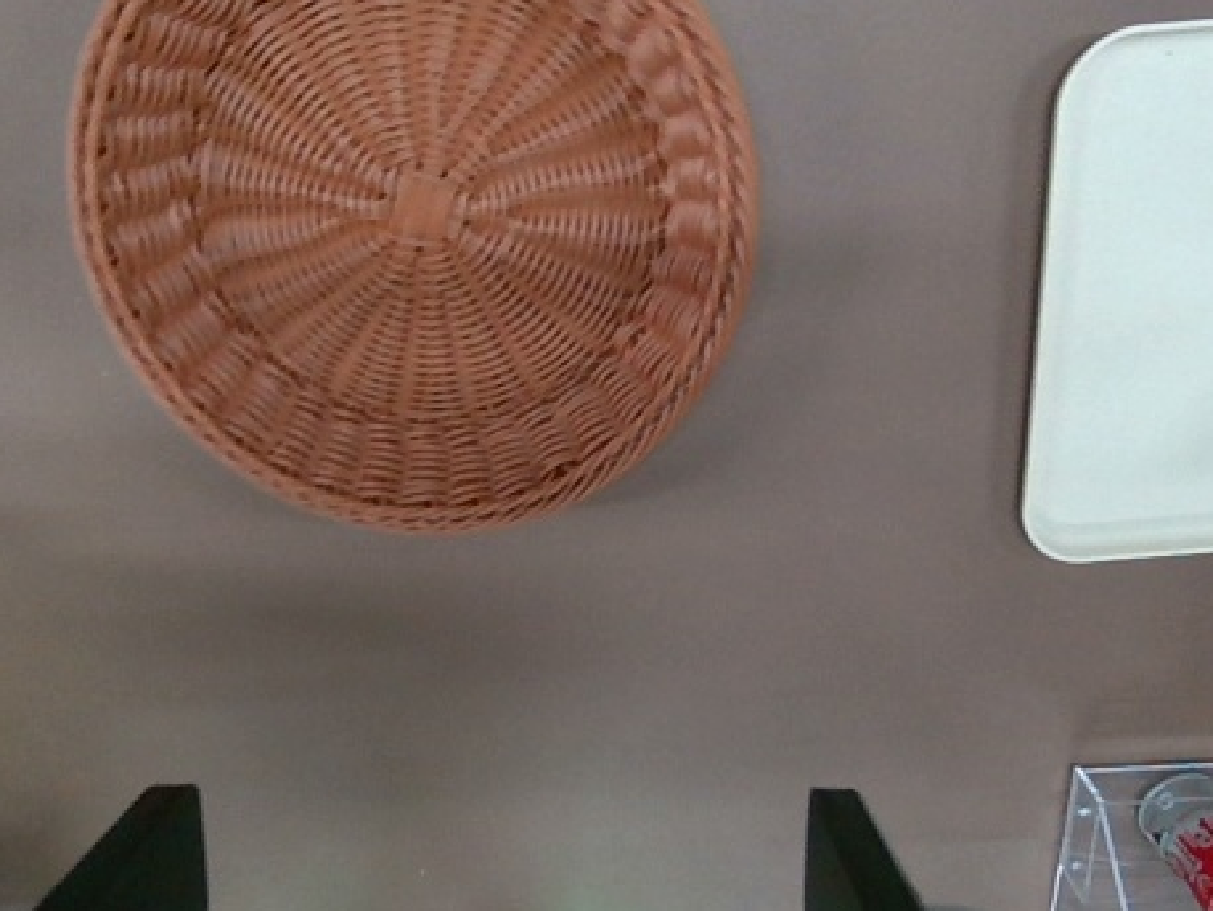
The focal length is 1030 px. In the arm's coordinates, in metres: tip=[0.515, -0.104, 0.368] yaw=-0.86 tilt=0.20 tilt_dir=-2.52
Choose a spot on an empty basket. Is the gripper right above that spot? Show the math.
Empty basket: at (422, 213)
Where the gripper would land: (572, 321)
Error right in the picture ~ -0.069 m
Error up in the picture ~ 0.052 m
Picture right, in the arm's axes = (cos(yaw), sin(yaw)) = (cos(-0.86), sin(-0.86)) = (0.652, -0.758)
Picture up, in the arm's axes = (-sin(yaw), cos(yaw)) = (0.758, 0.652)
Move = error right * picture right + error up * picture up = -0.069 * (0.652, -0.758) + 0.052 * (0.758, 0.652) = (-0.006, 0.086) m
New position = tip + move = (0.515, -0.104) + (-0.006, 0.086) = (0.509, -0.018) m
Length of the move = sqrt((-0.006)**2 + 0.086**2) = 0.086 m
Lined up (within 0.02 m)? 0.086 >= 0.02, so no
